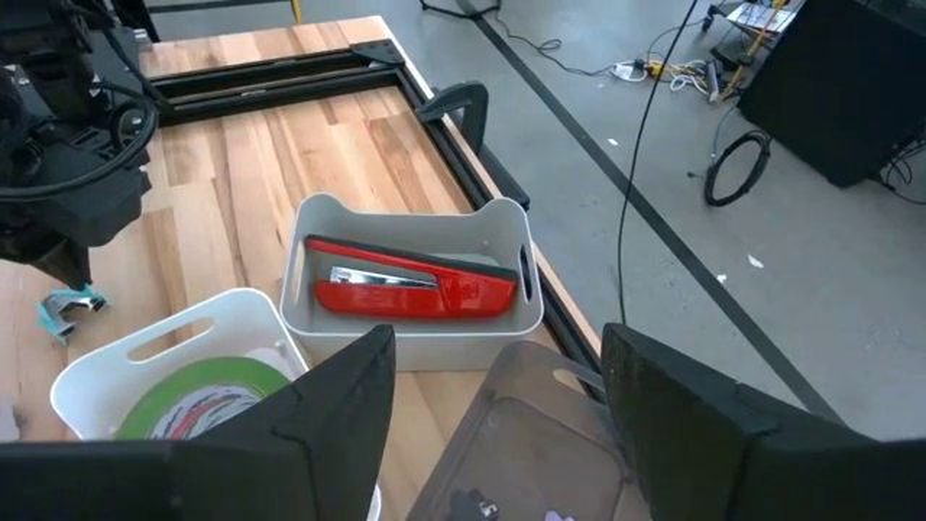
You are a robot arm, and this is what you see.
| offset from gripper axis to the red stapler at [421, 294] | Left 4.4cm, down 11.2cm. |
